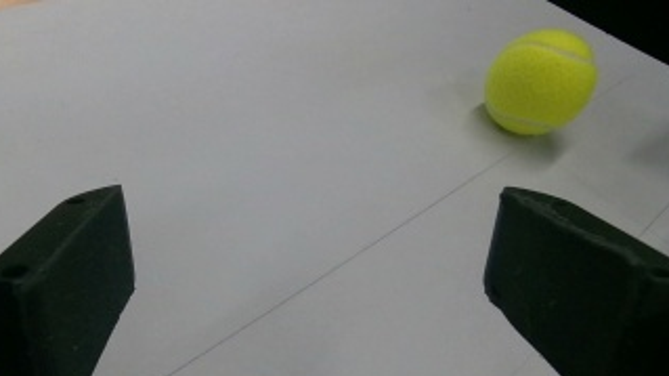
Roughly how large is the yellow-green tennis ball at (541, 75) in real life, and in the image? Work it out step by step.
Physical size ≈ 6.4 cm
Opposite edges: (541, 30), (541, 133)
Size in the image = 133 - 30 = 103 px
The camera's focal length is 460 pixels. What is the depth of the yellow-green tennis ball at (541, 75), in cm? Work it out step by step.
Distance from the camera = focal length × physical size / size in the image = 460 × 6.4 / 103 = 28.6 cm
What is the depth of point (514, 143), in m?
0.323
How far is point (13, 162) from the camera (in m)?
0.237
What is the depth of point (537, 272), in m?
0.086
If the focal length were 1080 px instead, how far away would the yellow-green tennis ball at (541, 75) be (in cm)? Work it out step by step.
Distance from the camera = focal length × physical size / size in the image = 1080 × 6.4 / 103 = 67.1 cm
